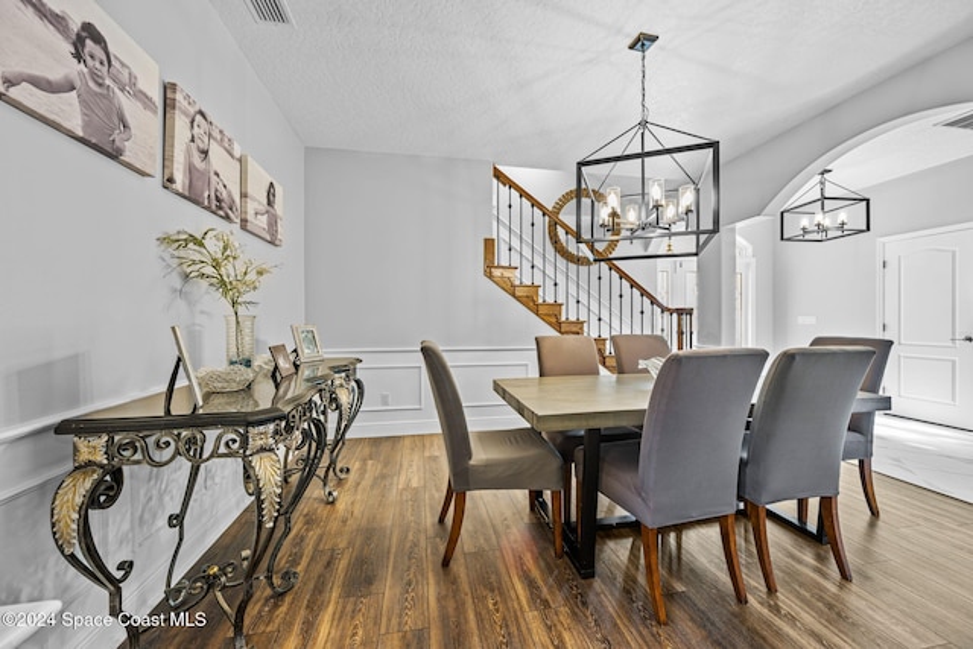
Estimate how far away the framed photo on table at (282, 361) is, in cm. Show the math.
Opposite edges: (277, 344), (288, 376)
Real span ≈ 16.4 cm
Span in pixels = √((288 - 277)² + (376 - 344)²) = 34 px
Focal length ≈ 420 px
Distance from the camera = focal length × real span / span in pixels = 420 × 16.4 / 34 = 202.6 cm
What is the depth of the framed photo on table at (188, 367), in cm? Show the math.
Opposite edges: (173, 325), (201, 407)
Real span ≈ 26.7 cm
Span in pixels = √((201 - 173)² + (407 - 325)²) = 87 px
Distance from the camera = focal length × real span / span in pixels = 420 × 26.7 / 87 = 128.9 cm
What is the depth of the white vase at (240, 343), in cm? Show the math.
Opposite edges: (241, 314), (240, 365)
Real span ≈ 23.3 cm
Span in pixels = √((241 - 240)² + (365 - 314)²) = 51 px
Distance from the camera = focal length × real span / span in pixels = 420 × 23.3 / 51 = 191.9 cm
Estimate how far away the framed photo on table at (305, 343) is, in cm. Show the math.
Opposite edges: (303, 324), (311, 362)
Real span ≈ 25.6 cm
Span in pixels = √((311 - 303)² + (362 - 324)²) = 39 px
Distance from the camera = focal length × real span / span in pixels = 420 × 25.6 / 39 = 275.7 cm
